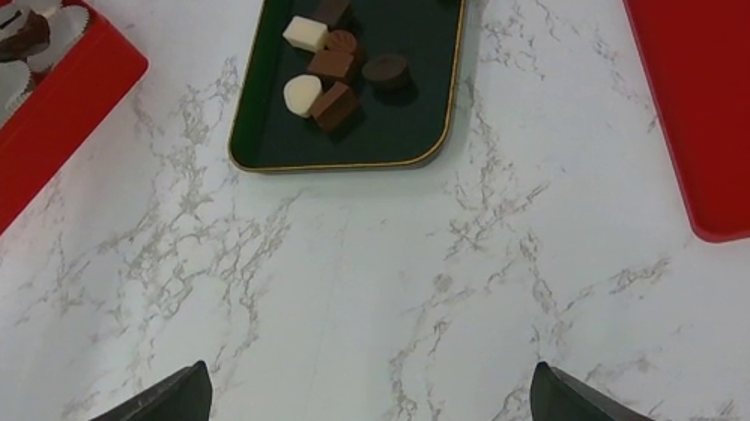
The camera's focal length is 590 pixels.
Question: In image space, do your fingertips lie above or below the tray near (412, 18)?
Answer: below

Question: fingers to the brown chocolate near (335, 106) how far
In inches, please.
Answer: 13.7 in

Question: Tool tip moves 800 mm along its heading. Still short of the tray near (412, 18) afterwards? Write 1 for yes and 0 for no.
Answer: 0

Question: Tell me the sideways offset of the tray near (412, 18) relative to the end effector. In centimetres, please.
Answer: 3.6 cm to the right

